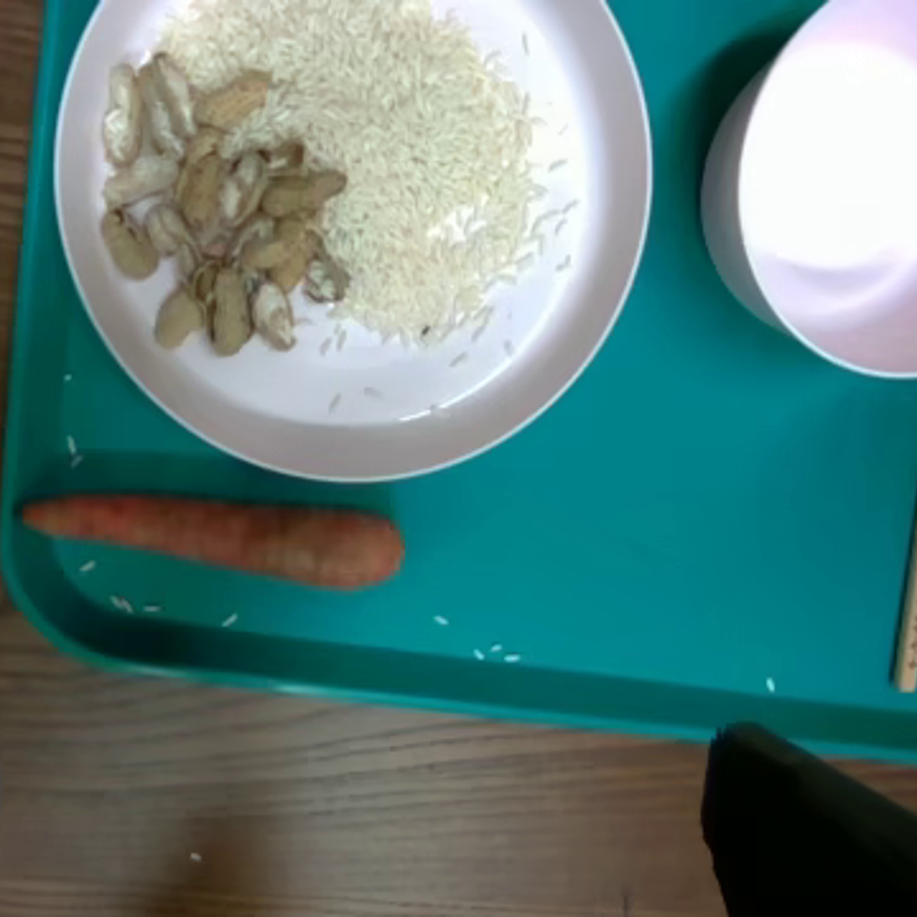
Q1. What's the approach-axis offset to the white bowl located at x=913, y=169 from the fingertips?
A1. roughly 22.8 centimeters

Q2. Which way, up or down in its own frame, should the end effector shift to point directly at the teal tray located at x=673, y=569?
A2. down

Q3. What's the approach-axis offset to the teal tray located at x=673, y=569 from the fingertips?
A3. roughly 19.5 centimeters

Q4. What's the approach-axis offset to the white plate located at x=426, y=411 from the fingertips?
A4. roughly 19.8 centimeters

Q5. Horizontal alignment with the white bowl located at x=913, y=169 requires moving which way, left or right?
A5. right

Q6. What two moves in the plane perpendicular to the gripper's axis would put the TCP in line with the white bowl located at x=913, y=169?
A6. right by 19.4 centimeters, up by 3.8 centimeters

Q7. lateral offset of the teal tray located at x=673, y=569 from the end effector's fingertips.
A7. right by 12.3 centimeters

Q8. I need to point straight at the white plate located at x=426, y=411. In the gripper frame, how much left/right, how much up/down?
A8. right by 2.6 centimeters, down by 4.0 centimeters

